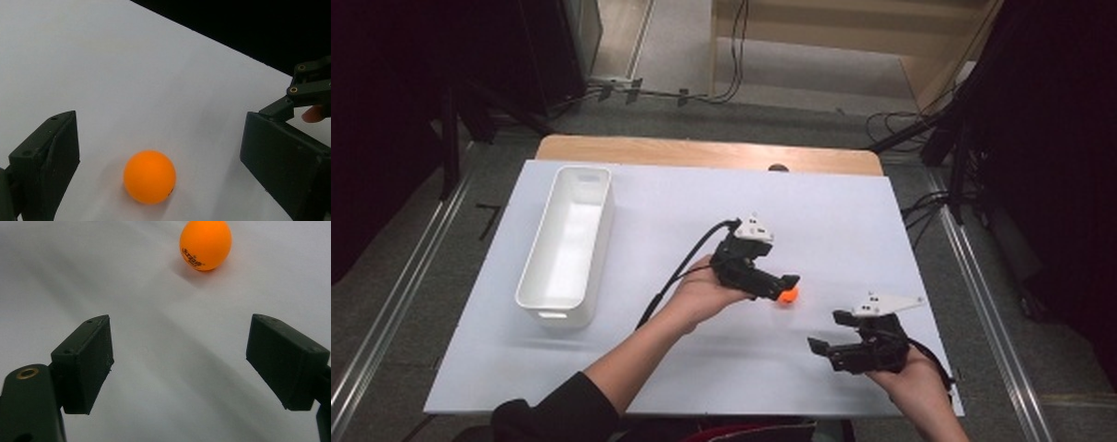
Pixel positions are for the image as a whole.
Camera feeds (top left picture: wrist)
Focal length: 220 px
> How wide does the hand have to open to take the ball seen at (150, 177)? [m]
0.039 m
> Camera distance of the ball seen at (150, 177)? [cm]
15.6 cm
